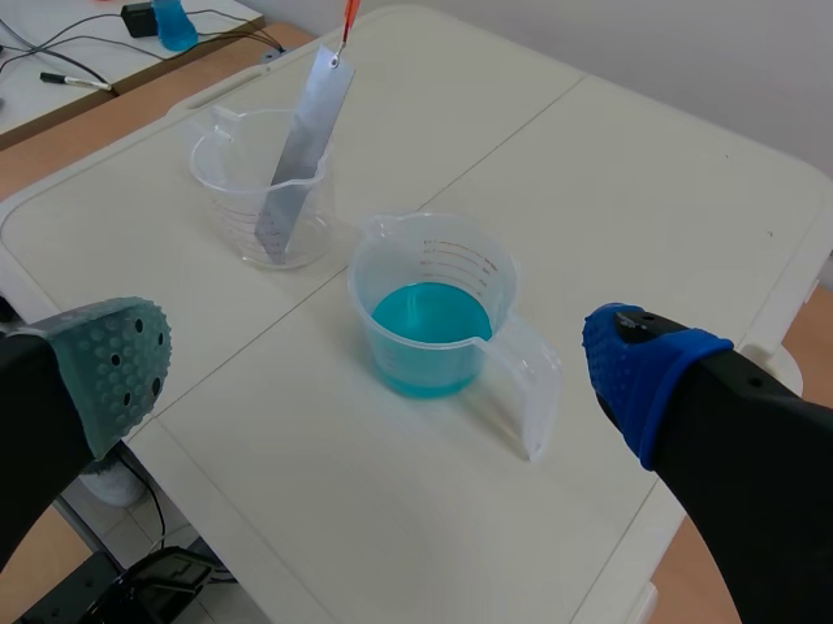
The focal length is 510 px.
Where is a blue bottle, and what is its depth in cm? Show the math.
Location: (177, 33)
Edges: (158, 27), (189, 20)
Apparent size = sqrt((189 - 158)^2 + (27 - 20)^2) = 32 px
Real size: about 5.9 cm
Distance = focal length * real size / apparent size = 510 * 5.9 / 32 = 94.0 cm
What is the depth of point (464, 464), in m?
0.304
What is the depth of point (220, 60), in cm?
95.5
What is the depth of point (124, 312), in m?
0.095
